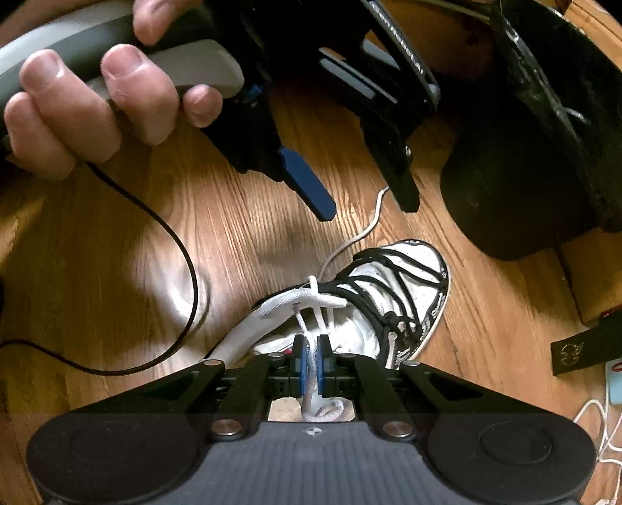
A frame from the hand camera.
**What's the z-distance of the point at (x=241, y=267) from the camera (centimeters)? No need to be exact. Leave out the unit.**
30

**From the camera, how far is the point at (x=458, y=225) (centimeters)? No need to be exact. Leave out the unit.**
37

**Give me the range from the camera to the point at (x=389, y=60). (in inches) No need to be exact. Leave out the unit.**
4

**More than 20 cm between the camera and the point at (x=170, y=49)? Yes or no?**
No

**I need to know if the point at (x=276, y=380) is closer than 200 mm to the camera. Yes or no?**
Yes

